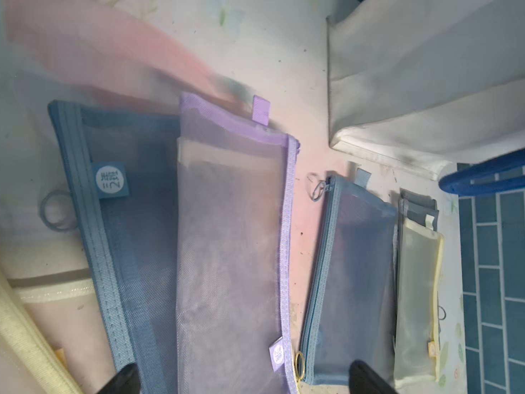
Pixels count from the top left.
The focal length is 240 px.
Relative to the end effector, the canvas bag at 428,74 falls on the right.
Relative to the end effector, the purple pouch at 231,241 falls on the left.
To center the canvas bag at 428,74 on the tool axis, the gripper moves 17.6 centimeters right and 10.8 centimeters up.
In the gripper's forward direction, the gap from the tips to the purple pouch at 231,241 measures 11.7 centimeters.
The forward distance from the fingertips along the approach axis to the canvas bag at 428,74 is 20.3 centimeters.
